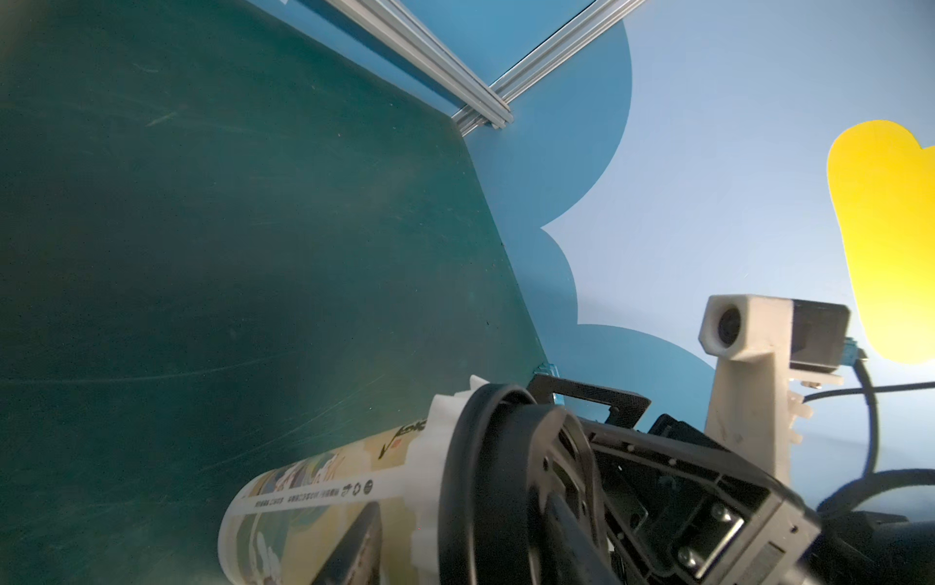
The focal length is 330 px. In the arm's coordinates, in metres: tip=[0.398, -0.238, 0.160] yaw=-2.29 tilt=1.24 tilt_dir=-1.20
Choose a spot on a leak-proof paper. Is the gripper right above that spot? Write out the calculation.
Leak-proof paper: at (439, 407)
Going straight down, the gripper lands at: (282, 501)
Error right in the picture ≈ 0.000 m
Error up in the picture ≈ 0.025 m
Picture right, in the arm's axes = (cos(yaw), sin(yaw)) = (cos(-2.29), sin(-2.29)) = (-0.659, -0.752)
Picture up, in the arm's axes = (-sin(yaw), cos(yaw)) = (0.752, -0.659)
Move = error right · picture right + error up · picture up = 0.000 · (-0.659, -0.752) + 0.025 · (0.752, -0.659) = (0.019, -0.016) m
Goal = tip + move = (0.398, -0.238) + (0.019, -0.016) = (0.417, -0.254) m
Distance to move = √(0.019² + (-0.016)²) = 0.025 m
Lined up (within 0.02 m)? 0.025 ≥ 0.02, so no
